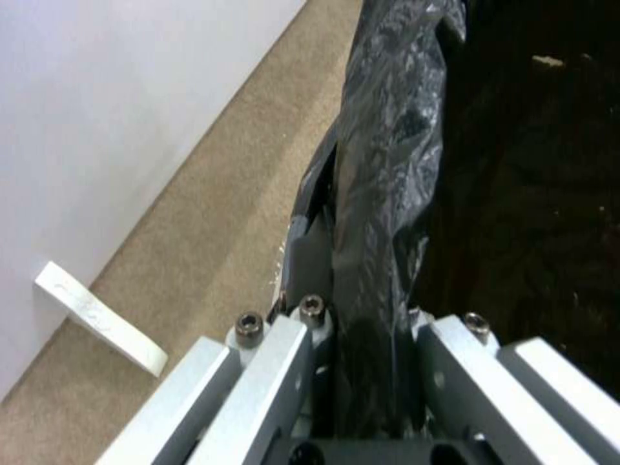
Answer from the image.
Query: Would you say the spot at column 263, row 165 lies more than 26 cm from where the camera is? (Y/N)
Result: Y
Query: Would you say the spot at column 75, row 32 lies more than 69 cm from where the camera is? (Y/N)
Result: N
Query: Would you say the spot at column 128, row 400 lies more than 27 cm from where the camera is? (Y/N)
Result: Y
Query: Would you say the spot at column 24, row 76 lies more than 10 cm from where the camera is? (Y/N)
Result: Y
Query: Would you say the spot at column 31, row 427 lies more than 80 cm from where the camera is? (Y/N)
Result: N
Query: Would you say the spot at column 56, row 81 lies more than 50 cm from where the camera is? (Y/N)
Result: N
